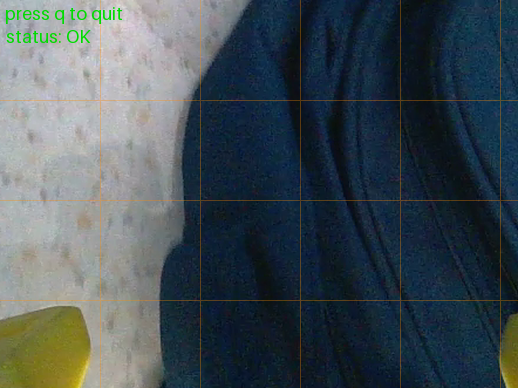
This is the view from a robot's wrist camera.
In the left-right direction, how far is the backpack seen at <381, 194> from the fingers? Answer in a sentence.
Measured sideways from the fingers, the position of the backpack seen at <381, 194> is 31 mm to the right.
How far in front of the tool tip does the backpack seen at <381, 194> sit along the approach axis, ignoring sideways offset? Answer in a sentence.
Along the tool axis, the backpack seen at <381, 194> sits beyond the tool tip by 75 mm.
